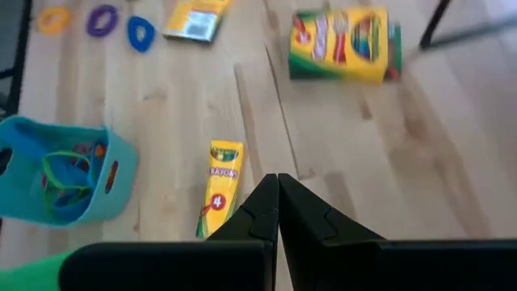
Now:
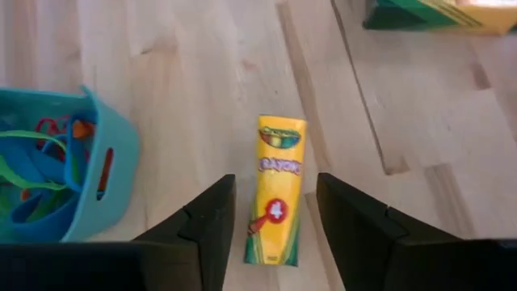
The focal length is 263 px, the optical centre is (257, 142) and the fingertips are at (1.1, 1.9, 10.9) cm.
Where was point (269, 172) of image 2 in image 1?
[214, 177]
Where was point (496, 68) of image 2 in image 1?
[376, 105]
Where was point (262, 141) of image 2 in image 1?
[212, 157]
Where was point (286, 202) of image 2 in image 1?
[224, 196]
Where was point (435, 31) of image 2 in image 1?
[338, 81]
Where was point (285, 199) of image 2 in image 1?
[224, 194]
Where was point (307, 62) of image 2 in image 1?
[251, 104]
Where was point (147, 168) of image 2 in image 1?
[141, 176]
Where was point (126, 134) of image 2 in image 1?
[127, 152]
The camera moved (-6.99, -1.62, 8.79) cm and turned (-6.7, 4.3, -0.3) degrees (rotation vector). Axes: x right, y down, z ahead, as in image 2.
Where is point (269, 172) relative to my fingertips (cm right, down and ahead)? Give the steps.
Same point in image 1: (214, 177)
Lens distortion: small
Without the rotation = (214, 177) rotated by (6.7, -4.3, 0.3) degrees = (194, 146)
Shift in x = 194 - 269 = -75 px
Pixels from centre = 194 - 257 = -63 px
Depth = (focal length * move right - pixels from centre * move ahead) / shift = (263 * (-6.99) - (-63) * 8.79) / (-75) = (-1838.37 - (-553.77)) / (-75) = -1284.6 / (-75) = 17.1 cm
Right of the camera = (x - centre x) * depth / focal length = (269 - 257) * 17.1 / 263 = 0.8 cm
Down from the camera = (y - centre y) * depth / focal length = (172 - 142) * 17.1 / 263 = 2.0 cm
From the fingertips = (right, down, depth) - fingertips = (0.8, 2.0, 17.1) - (1.1, 1.9, 10.9) = (-0.3, 0.1, 6.2) cm
If I closed now, would that point be between the fingertips? no
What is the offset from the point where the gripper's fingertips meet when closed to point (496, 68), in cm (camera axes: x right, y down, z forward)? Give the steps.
Same point in image 1: (376, 105)
Lens distortion: small
Without the rotation = (376, 105) rotated by (6.7, -4.3, 0.3) degrees = (356, 75)
Shift in x = 356 - 496 = -140 px
Pixels from centre = 356 - 257 = 99 px
Depth = (focal length * move right - pixels from centre * move ahead) / shift = (263 * (-6.99) - 99 * 8.79) / (-140) = (-1838.37 - 870.21) / (-140) = -2708.58 / (-140) = 19.3 cm
Right of the camera: about 17.8 cm
Down from the camera: about -5.6 cm
From the fingertips = (right, down, depth) - fingertips = (17.8, -5.6, 19.3) - (1.1, 1.9, 10.9) = (16.7, -7.5, 8.4) cm
If I closed now, would that point be between the fingertips? no
